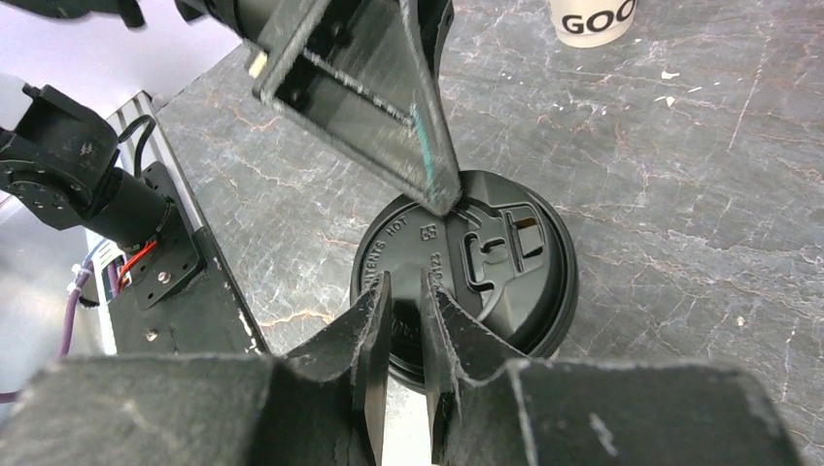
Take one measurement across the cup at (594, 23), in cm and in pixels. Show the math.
Physical span ≈ 5.9 cm
Edge pixels: (553, 23), (631, 23)
Apparent span = 631 − 553 = 78 px
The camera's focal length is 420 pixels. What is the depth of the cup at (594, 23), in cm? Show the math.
Depth = focal length × physical span ÷ apparent span = 420 × 5.9 ÷ 78 = 31.8 cm
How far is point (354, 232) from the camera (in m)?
0.338
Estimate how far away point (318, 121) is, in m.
0.165
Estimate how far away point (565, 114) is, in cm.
32.0
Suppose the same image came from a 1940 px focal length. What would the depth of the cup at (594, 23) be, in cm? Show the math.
Depth = focal length × physical span ÷ apparent span = 1940 × 5.9 ÷ 78 = 146.7 cm
